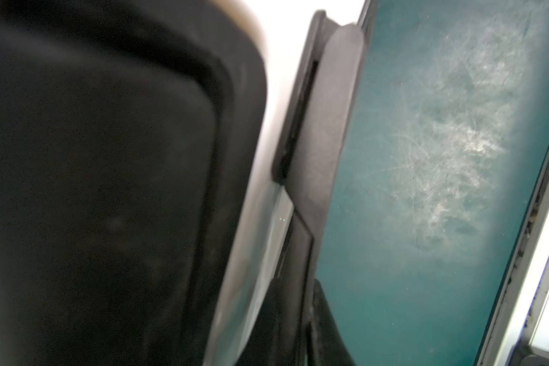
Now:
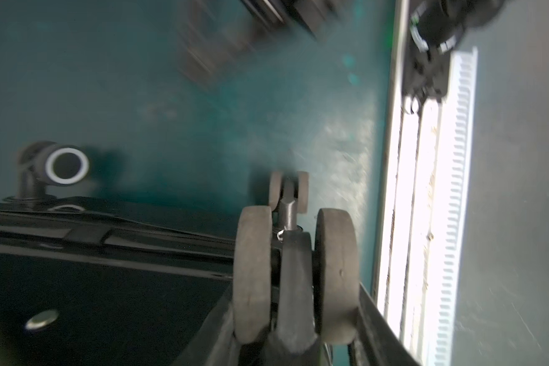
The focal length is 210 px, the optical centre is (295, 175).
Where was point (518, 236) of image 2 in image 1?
out of view
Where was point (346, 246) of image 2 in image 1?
moved
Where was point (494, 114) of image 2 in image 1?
out of view
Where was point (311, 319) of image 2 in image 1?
on the gripper
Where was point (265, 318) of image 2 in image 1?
moved
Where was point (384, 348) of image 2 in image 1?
on the gripper
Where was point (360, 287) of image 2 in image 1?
moved
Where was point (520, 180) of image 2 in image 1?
out of view
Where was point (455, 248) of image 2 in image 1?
out of view
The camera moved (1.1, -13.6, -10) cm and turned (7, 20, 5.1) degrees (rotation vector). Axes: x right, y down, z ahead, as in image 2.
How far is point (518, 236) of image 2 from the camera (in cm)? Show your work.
In image 1: out of view, so can't triangulate
Depth by eye: about 35.3 cm
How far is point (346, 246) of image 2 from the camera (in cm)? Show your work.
In image 1: it moved, so can't triangulate
Depth by eye: about 7.8 cm
